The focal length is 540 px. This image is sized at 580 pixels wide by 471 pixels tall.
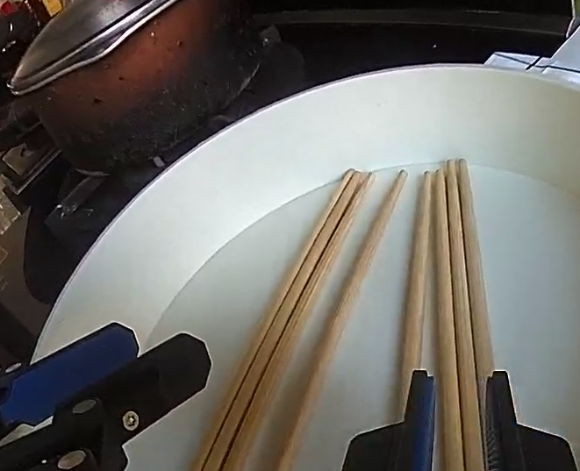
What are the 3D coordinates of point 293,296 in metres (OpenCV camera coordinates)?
(0.001, 0.029, 0.258)

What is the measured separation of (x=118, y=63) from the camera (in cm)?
31.5

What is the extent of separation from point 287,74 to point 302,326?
0.220 m

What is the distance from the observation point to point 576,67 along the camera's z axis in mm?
328

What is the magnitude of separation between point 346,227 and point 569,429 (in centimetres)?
15.2

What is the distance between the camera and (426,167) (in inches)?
11.25

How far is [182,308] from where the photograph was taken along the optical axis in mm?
295

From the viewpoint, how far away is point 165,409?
14.8 cm

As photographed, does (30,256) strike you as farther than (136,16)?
Yes

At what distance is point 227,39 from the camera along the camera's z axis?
354 mm

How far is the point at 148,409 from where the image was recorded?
0.468 ft

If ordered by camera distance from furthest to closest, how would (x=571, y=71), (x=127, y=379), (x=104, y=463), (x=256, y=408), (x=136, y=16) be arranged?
(x=571, y=71), (x=136, y=16), (x=256, y=408), (x=127, y=379), (x=104, y=463)

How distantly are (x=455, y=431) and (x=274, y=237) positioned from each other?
158 millimetres

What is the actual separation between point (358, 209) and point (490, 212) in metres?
0.072

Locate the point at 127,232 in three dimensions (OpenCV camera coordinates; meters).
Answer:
(-0.088, -0.002, 0.281)

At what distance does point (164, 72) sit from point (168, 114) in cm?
2.8

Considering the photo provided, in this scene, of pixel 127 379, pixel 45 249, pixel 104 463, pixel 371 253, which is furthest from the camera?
pixel 45 249

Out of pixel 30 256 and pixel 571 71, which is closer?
pixel 571 71

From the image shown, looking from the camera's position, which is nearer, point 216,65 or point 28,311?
point 216,65

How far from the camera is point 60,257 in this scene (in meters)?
0.471

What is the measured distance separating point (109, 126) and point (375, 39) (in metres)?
0.286

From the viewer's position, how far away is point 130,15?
30.0cm

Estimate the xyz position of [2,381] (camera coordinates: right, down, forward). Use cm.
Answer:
(-10.5, 4.6, 16.5)
